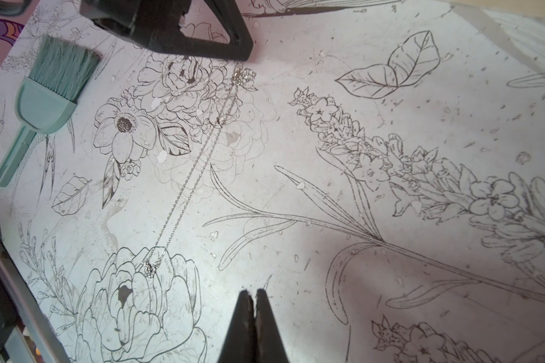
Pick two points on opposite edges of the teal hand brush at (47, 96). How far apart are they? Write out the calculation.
Actual size ≈ 18.9 cm
Opposite edges: (5, 186), (73, 44)
Apparent size = √((73 - 5)² + (186 - 44)²) = 157 px
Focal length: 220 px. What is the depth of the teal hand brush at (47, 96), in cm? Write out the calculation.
Depth = focal length × actual size / apparent size = 220 × 18.9 / 157 = 26.5 cm
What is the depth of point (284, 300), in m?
0.147
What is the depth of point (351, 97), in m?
0.161
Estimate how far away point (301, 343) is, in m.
0.138
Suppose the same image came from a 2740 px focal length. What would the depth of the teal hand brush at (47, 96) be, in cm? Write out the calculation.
Depth = focal length × actual size / apparent size = 2740 × 18.9 / 157 = 329.8 cm
